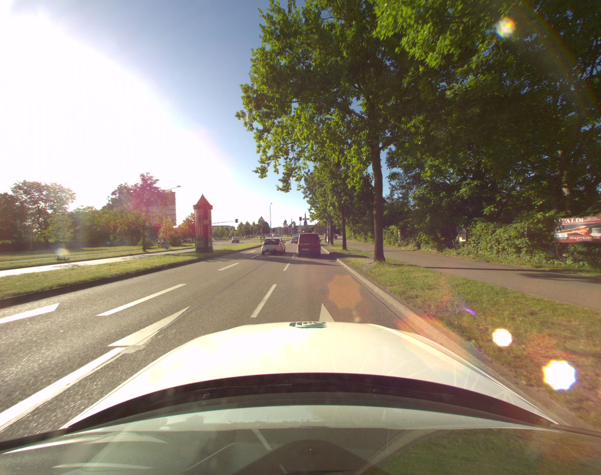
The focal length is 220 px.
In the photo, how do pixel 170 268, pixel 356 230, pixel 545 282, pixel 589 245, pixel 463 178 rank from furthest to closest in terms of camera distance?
pixel 356 230 → pixel 463 178 → pixel 170 268 → pixel 589 245 → pixel 545 282

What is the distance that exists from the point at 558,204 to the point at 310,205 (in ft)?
80.6

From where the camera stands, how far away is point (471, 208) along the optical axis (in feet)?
40.1

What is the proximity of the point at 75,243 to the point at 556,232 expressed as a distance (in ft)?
312

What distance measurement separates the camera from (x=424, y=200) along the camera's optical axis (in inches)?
573

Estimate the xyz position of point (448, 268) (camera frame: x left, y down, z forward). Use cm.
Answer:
(-567, 126, 888)

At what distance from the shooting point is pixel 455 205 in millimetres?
14522

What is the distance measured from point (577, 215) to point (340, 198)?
41.8 ft

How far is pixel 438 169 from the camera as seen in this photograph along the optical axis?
20.7 feet

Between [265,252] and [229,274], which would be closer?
[229,274]

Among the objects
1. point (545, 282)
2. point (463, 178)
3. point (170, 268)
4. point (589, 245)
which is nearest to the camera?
point (545, 282)

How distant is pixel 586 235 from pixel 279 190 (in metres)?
12.4

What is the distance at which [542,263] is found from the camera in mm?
8225

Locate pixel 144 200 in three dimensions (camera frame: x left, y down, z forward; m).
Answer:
(23.02, -5.13, 32.24)

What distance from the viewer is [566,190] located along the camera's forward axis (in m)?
9.52

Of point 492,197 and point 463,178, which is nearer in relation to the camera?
point 492,197

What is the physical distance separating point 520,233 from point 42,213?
98.3 m

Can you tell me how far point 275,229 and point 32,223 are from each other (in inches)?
2851

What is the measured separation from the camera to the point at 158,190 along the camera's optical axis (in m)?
32.2

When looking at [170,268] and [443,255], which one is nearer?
[170,268]

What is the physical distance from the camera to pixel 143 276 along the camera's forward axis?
9245 mm

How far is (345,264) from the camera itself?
1137 centimetres

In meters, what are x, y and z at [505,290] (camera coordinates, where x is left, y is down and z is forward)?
(-4.65, 1.25, 5.20)
